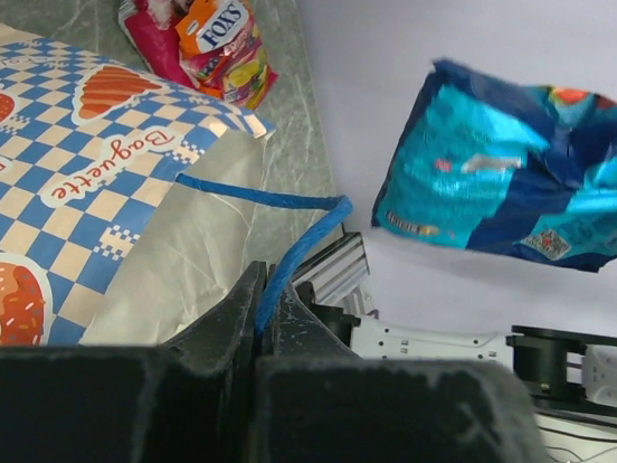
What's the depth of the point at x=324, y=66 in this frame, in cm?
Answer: approximately 80.9 cm
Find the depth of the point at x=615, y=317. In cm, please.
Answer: approximately 69.8 cm
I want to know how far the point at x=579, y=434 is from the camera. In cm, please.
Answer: approximately 76.3 cm
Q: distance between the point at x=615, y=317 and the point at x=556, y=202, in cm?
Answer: approximately 55.8 cm
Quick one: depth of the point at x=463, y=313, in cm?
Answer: approximately 84.2 cm
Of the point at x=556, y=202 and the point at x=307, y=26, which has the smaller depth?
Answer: the point at x=556, y=202
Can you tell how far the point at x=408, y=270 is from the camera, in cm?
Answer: approximately 87.3 cm
